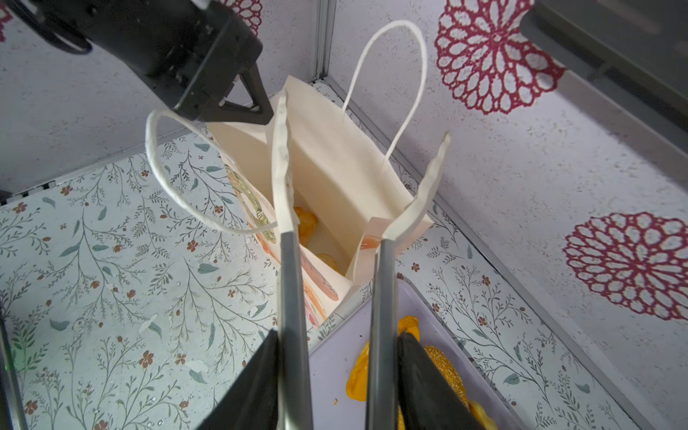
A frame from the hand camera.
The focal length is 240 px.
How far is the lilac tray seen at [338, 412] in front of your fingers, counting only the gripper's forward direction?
12.7 cm
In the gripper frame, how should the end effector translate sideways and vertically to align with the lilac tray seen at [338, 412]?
left 0.3 cm, down 32.0 cm
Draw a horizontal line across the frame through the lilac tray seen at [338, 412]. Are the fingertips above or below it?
above
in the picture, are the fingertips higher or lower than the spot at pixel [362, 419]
higher
